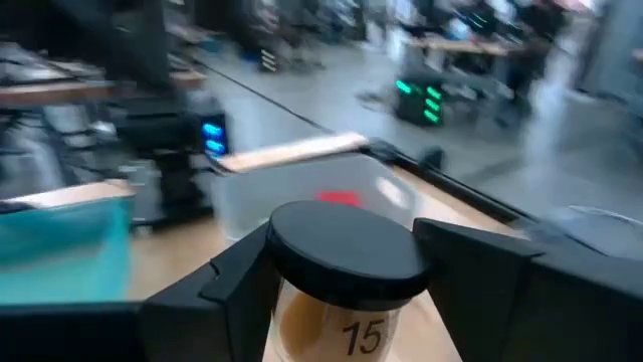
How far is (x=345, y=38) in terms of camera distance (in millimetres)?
5291

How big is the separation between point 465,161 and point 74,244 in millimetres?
2655

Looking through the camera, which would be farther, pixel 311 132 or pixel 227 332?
pixel 311 132

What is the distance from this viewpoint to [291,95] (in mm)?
4397

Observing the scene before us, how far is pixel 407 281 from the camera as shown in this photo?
0.077 meters

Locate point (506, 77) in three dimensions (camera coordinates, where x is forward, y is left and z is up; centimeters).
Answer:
(281.8, -162.1, 88.5)

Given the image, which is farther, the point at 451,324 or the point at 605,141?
the point at 605,141

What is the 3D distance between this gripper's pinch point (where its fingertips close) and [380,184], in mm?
303

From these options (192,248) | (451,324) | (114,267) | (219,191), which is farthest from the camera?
(192,248)

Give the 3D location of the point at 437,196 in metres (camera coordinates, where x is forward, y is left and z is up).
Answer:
(0.489, -0.176, -0.025)

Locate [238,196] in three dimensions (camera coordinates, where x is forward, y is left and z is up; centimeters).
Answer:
(39.1, 9.8, -2.0)

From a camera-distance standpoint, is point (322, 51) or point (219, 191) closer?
point (219, 191)

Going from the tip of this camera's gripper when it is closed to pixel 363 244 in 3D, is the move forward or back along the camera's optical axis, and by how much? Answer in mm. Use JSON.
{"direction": "back", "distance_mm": 20}

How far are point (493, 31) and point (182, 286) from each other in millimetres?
3633

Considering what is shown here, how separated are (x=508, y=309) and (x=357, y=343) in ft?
0.121

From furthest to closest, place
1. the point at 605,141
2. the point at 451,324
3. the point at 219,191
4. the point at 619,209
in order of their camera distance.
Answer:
1. the point at 605,141
2. the point at 619,209
3. the point at 219,191
4. the point at 451,324

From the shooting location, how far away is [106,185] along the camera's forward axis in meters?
0.525

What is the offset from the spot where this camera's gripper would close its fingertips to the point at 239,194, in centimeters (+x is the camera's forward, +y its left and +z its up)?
(28.2, 10.8, 0.1)

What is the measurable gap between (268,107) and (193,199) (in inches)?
139.52

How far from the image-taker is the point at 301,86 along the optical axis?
4.745 meters

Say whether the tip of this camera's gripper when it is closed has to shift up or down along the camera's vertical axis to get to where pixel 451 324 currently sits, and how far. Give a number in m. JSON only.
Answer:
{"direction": "down", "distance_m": 0.018}

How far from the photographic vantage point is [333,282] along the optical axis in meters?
0.075

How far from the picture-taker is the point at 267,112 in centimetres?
370.4

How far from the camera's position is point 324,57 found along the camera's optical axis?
5.452 metres

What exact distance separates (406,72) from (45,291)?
11.305ft

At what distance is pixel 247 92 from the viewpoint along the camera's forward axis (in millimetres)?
4483

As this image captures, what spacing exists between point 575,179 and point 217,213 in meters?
2.703
